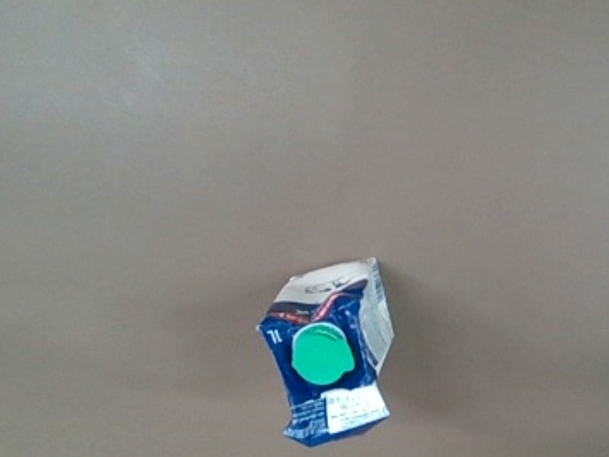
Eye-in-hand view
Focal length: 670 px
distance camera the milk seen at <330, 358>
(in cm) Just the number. 35.9
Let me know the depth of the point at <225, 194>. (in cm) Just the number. 56.5
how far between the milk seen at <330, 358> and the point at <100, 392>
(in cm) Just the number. 31.3
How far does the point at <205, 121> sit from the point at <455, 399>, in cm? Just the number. 31.1
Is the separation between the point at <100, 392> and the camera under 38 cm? no
